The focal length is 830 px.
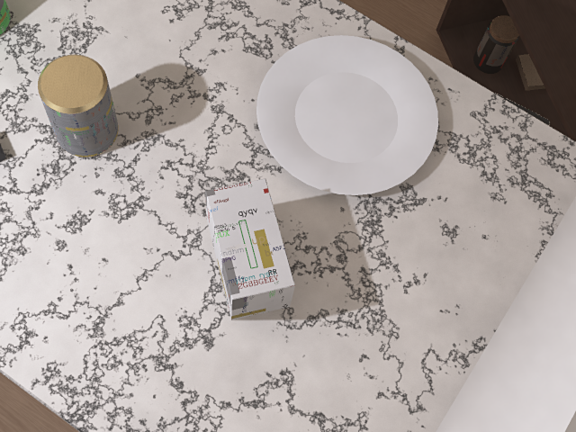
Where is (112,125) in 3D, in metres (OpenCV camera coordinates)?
(-0.202, -0.104, 0.955)

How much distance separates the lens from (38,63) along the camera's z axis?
102.1 centimetres

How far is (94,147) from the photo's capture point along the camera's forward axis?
3.134 feet

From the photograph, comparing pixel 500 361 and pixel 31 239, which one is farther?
pixel 31 239

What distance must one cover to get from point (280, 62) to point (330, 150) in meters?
0.131

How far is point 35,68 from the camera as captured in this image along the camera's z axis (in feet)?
3.339

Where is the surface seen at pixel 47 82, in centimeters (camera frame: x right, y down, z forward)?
(-25.8, -14.3, 88.6)

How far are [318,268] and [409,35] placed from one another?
1.172 meters

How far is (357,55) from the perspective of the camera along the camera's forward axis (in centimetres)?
104.7

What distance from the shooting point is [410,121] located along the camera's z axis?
1.016m

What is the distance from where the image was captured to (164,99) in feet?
3.327

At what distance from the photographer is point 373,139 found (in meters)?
1.009

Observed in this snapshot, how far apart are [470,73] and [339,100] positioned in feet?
3.257

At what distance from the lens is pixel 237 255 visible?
86.0cm

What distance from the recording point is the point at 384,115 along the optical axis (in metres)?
1.023

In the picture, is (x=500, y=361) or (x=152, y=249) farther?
(x=152, y=249)

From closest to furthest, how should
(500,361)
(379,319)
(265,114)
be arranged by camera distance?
(500,361) < (379,319) < (265,114)

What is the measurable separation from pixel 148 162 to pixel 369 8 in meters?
1.167

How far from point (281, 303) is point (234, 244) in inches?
3.54

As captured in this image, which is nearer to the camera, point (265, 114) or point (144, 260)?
point (144, 260)

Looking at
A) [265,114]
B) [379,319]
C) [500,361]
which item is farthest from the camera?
[265,114]

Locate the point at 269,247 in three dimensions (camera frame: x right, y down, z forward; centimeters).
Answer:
(-1.9, 3.2, 86.6)

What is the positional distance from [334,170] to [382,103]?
116 millimetres
